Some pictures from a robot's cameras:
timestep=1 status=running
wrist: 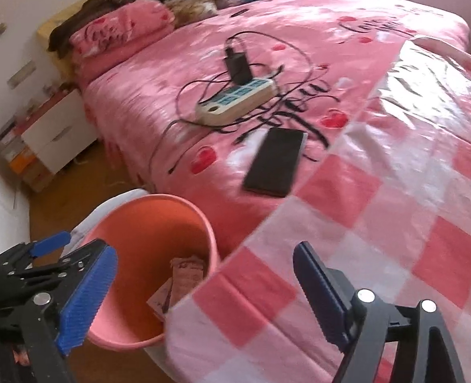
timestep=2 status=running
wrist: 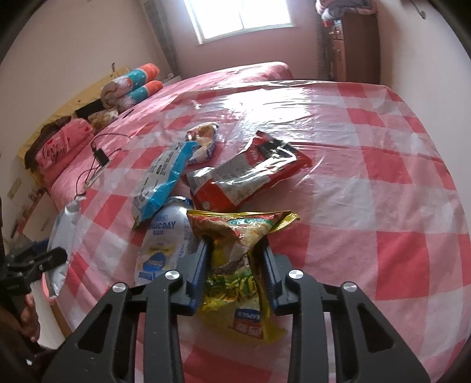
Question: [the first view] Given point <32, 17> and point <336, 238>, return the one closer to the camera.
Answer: point <336, 238>

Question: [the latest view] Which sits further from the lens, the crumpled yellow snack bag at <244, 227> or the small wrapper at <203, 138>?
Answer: The small wrapper is the farther one.

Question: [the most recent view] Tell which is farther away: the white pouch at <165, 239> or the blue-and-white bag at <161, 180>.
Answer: It would be the blue-and-white bag.

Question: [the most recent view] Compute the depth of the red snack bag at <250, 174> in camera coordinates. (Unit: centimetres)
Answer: Approximately 15.6 centimetres.

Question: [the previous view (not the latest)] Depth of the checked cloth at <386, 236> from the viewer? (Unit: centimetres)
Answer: Roughly 15.3 centimetres.

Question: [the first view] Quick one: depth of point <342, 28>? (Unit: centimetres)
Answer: Depth: 65.5 centimetres.

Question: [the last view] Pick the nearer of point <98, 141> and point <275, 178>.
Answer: That's point <275, 178>.

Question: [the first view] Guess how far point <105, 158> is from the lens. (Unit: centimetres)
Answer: Somewhere near 141.0 centimetres.

